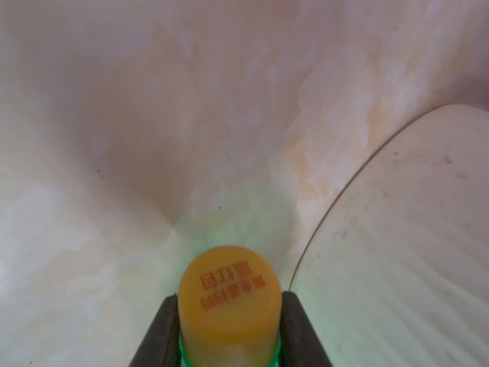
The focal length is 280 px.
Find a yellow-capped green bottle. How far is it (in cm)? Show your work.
Position in the image: (230, 284)
Edge pixels: (181, 332), (278, 332)
Apparent size = 278 - 181 = 97 px
Physical size: about 2.7 cm
Distance = focal length * physical size / apparent size = 280 * 2.7 / 97 = 7.8 cm
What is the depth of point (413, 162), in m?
0.158
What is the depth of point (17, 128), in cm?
7.0
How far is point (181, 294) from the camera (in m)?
0.081
